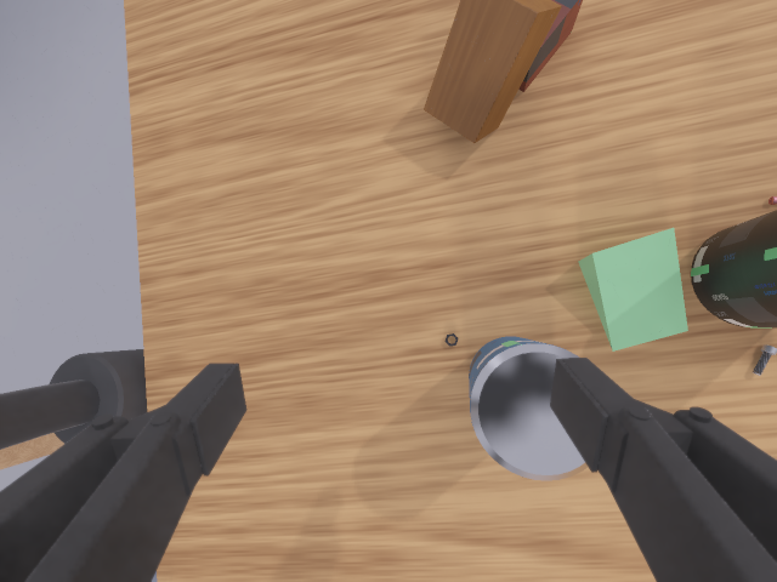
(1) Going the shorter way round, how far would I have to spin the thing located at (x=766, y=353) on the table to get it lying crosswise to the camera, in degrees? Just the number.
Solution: 62
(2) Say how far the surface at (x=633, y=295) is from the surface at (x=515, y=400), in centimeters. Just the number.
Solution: 15.3
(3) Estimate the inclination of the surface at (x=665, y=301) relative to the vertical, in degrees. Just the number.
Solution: 65
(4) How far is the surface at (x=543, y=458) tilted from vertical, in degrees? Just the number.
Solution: 90
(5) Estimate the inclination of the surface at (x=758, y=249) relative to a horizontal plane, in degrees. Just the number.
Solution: 90
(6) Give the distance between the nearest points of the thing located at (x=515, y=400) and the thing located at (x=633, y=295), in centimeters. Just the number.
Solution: 4.5
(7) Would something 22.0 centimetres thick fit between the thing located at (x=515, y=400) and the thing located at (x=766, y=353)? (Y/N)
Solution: N
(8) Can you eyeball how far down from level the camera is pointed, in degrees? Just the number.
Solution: 77
